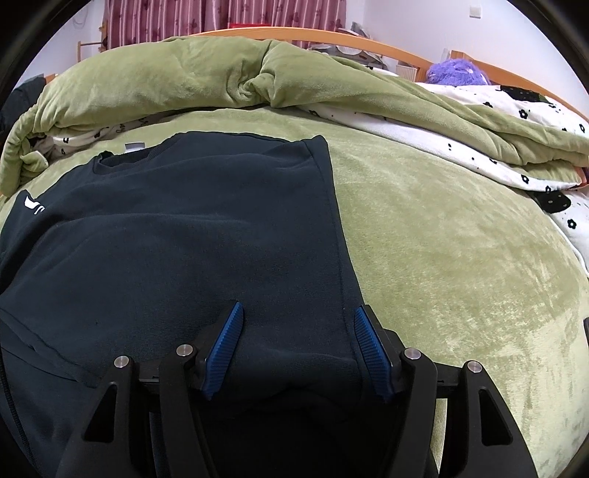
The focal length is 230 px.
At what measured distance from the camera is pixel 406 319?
117 millimetres

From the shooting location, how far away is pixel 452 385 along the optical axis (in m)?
0.06

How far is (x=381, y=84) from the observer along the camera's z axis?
301 millimetres

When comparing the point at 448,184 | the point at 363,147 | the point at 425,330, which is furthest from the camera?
the point at 363,147

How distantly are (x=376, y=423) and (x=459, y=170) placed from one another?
14.98 inches

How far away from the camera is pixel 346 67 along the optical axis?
324 millimetres

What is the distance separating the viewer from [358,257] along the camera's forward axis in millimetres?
148

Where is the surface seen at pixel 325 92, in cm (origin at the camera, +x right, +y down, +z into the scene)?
(4.5, -27.3, 32.3)

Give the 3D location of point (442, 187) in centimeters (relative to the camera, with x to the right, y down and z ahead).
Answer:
(17.7, -7.8, 23.3)

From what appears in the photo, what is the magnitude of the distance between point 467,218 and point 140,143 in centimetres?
43.2

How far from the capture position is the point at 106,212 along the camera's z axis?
5.95 inches

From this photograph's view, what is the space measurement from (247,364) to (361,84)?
417 mm

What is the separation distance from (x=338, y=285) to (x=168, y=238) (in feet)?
0.36

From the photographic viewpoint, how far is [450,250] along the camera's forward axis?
158mm

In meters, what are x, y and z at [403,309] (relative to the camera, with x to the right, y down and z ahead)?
(0.062, 0.035, 0.122)

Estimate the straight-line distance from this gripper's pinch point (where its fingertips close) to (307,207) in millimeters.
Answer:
75

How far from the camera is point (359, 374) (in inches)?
3.53

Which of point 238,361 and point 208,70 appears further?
point 208,70

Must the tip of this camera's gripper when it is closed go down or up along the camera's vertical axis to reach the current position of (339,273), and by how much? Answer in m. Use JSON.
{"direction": "up", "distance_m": 0.023}

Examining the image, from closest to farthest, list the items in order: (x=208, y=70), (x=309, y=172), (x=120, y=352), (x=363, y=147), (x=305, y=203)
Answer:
(x=120, y=352), (x=305, y=203), (x=309, y=172), (x=363, y=147), (x=208, y=70)

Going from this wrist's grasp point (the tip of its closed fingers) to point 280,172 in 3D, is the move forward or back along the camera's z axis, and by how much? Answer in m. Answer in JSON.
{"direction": "forward", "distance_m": 0.056}

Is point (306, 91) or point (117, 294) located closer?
point (117, 294)

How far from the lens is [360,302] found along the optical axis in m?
0.12

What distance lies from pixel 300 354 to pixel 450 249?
14.9 cm

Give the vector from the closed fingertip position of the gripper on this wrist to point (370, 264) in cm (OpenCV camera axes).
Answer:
(4.6, -2.7, 1.5)

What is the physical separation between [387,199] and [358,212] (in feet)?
0.13

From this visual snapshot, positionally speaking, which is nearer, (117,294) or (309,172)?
(117,294)
